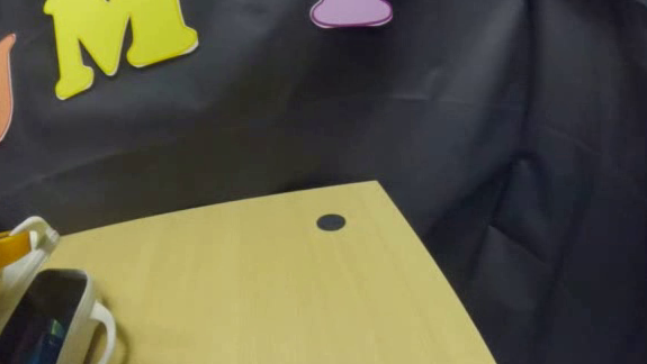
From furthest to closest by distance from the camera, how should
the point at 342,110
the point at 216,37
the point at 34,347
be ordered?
the point at 342,110 → the point at 216,37 → the point at 34,347

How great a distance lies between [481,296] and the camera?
3.523 feet

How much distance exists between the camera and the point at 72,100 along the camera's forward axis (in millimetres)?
619

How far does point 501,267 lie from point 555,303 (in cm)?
22.7

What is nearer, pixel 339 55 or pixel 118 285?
pixel 118 285

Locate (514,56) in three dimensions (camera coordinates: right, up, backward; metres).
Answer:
(0.488, 0.390, -0.777)

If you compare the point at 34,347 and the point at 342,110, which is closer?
the point at 34,347

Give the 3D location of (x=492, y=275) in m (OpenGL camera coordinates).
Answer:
(0.556, -0.323, -1.033)

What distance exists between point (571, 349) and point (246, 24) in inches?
49.07

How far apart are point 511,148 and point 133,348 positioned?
0.999m

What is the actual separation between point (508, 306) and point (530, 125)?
641mm

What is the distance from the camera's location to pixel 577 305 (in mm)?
755

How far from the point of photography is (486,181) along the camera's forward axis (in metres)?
0.901

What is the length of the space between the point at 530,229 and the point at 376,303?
672 millimetres

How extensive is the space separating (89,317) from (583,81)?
3.822ft

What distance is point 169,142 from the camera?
0.699m

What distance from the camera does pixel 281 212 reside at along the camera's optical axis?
2.421ft

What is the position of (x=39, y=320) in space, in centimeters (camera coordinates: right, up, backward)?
(-53.0, -26.3, -45.7)

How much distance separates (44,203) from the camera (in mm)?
708

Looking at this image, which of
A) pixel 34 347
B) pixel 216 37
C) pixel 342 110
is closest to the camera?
pixel 34 347

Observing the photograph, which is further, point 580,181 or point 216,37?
point 580,181

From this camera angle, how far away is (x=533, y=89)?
81.9 centimetres

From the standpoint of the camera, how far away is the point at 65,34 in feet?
1.821
